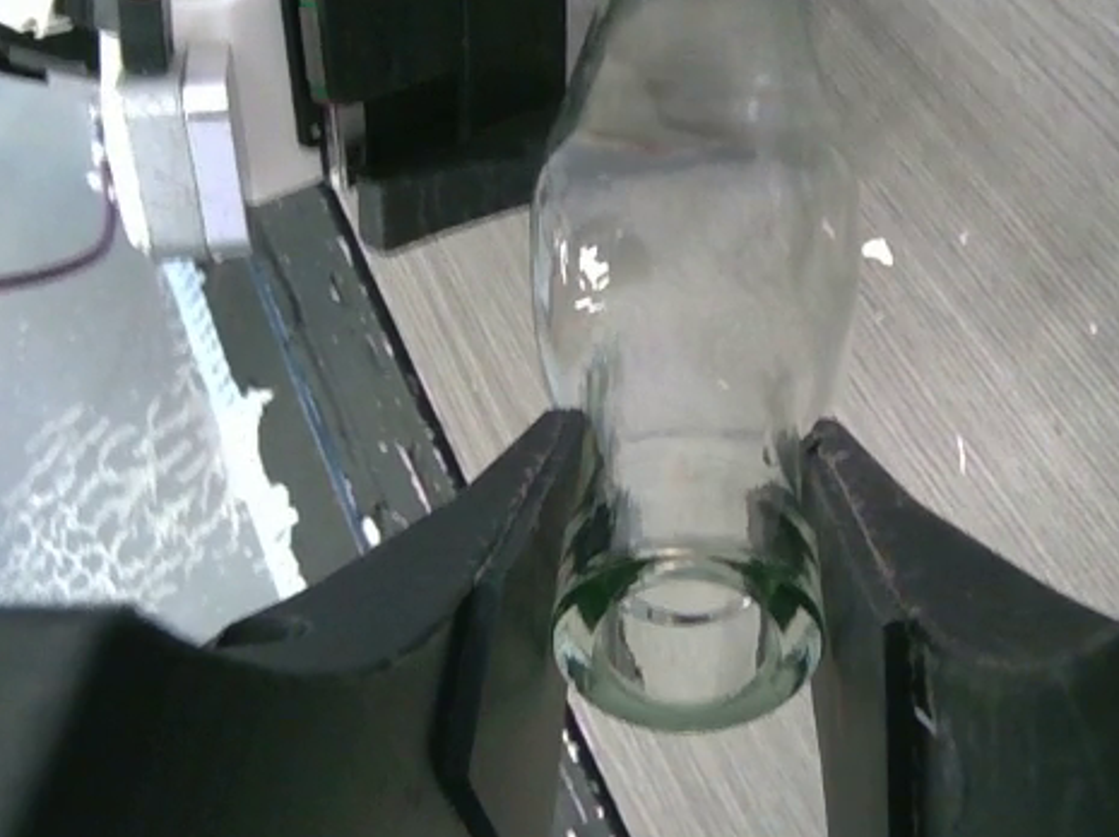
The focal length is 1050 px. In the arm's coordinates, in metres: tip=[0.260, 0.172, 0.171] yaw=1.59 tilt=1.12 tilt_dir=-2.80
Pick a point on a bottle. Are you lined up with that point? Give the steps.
Bottle: pixel (696, 186)
Going straight down, the gripper lands at: (688, 434)
Gap right in the picture ≈ -0.006 m
Gap up in the picture ≈ 0.040 m
Picture right, in the arm's axes = (cos(yaw), sin(yaw)) = (cos(1.59), sin(1.59)) = (-0.019, 1.000)
Picture up, in the arm's axes = (-sin(yaw), cos(yaw)) = (-1.000, -0.019)
Move = gap right × picture right + gap up × picture up = -0.006 × (-0.019, 1.000) + 0.040 × (-1.000, -0.019) = (-0.040, -0.007) m
Target = tip + move = (0.260, 0.172) + (-0.040, -0.007) = (0.220, 0.165) m
Length of the move = √((-0.040)² + (-0.007)²) = 0.041 m
Lined up (within 0.02 m)? 0.041 ≥ 0.02, so no
